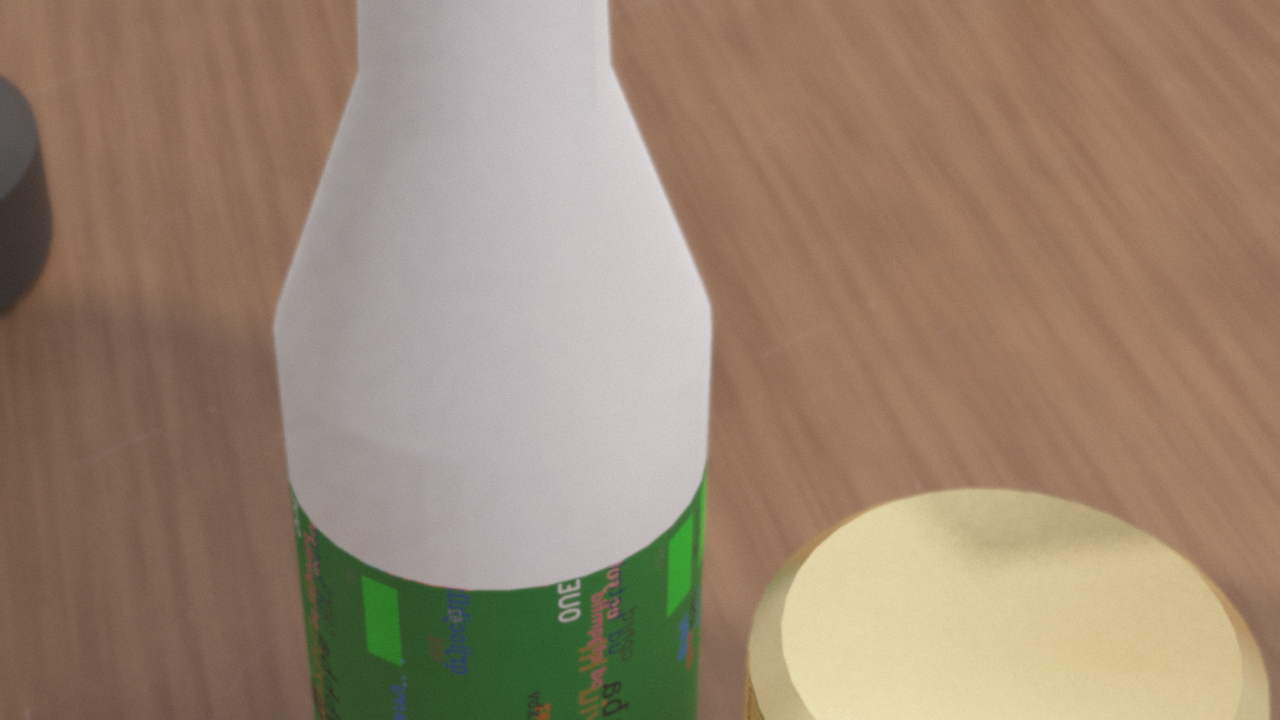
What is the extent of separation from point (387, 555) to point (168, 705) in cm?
15.5

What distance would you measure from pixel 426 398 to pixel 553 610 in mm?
39

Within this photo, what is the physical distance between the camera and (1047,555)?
0.312 meters

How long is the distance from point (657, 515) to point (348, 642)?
4.9 cm

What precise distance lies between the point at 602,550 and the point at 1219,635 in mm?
81

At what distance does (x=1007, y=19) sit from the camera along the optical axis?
662 mm

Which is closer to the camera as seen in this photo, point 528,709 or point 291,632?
point 528,709

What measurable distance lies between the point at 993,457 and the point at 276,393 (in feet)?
0.523

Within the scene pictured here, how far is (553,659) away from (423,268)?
0.063m

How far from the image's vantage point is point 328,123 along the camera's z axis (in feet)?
2.021

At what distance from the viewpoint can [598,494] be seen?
31.1cm

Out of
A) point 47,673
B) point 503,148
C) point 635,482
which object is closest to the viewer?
point 503,148

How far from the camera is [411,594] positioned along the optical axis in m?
0.319

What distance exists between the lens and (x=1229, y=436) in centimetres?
52.1

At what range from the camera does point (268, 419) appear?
52.2 centimetres

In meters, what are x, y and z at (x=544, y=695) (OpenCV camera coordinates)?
(-0.013, 0.047, 0.330)

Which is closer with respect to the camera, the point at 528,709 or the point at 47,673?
the point at 528,709

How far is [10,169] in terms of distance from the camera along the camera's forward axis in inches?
21.21

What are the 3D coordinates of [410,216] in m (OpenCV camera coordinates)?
(-0.028, -0.018, 0.293)

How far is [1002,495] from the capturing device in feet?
1.054

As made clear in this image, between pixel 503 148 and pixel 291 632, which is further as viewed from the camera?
pixel 291 632

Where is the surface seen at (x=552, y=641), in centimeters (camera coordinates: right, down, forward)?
(-1.2, 3.9, 32.4)

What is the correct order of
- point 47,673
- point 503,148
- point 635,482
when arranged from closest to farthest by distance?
point 503,148 → point 635,482 → point 47,673
